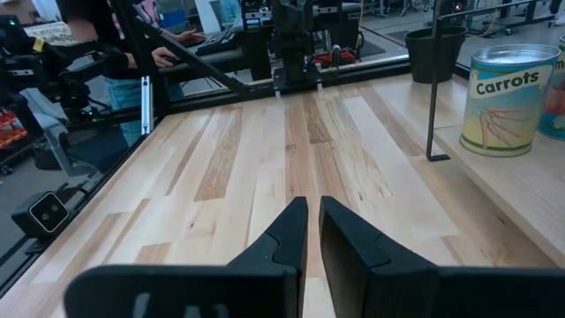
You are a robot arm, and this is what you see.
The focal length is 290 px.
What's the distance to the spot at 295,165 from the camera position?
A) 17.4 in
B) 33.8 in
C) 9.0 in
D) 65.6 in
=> A) 17.4 in
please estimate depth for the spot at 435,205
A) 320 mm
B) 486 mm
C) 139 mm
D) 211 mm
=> A) 320 mm
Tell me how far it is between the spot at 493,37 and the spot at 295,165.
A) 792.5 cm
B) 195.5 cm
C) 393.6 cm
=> C) 393.6 cm
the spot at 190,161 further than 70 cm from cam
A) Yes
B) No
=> B) No
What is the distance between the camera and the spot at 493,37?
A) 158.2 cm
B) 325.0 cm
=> B) 325.0 cm
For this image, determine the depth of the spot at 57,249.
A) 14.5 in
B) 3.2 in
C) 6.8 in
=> A) 14.5 in
